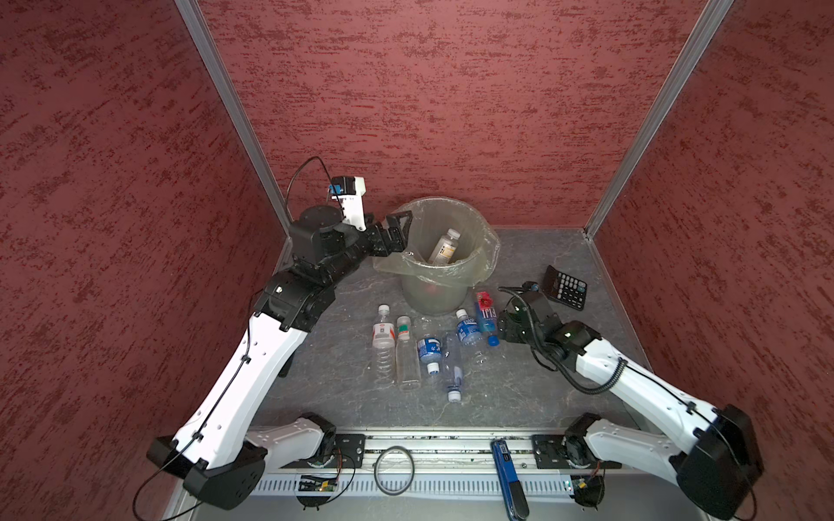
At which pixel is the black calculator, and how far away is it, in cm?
(557, 286), 104.1 cm
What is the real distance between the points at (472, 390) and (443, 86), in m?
0.83
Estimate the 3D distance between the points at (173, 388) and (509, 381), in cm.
81.7
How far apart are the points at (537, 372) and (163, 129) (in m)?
1.08
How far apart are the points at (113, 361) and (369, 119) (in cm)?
80.0
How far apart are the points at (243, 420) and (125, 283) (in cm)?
41.3
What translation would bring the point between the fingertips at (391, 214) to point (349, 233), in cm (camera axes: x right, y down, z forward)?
-5.8, 4.5, -9.9
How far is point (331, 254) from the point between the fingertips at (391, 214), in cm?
20.2
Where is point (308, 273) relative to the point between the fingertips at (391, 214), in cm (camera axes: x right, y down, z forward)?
-10.2, 10.9, -16.6
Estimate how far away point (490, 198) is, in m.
1.16
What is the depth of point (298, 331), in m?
0.43
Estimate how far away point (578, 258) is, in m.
1.16
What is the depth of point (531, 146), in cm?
98.7
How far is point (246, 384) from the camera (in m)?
0.39
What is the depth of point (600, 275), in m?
1.11
